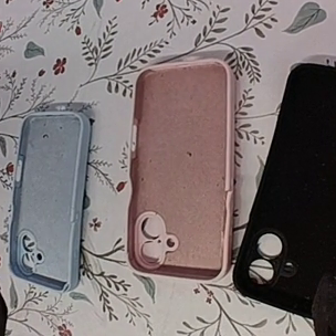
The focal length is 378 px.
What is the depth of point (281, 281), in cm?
21.0
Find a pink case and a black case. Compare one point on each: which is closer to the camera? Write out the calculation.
Pink case: at (181, 168), depth ≈ 25.6 cm
Black case: at (323, 184), depth ≈ 20.9 cm
Depths: 20.9 < 25.6
Answer: black case
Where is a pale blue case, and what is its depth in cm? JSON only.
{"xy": [53, 200], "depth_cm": 30.5}
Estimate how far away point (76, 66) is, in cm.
32.9
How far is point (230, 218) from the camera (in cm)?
22.7
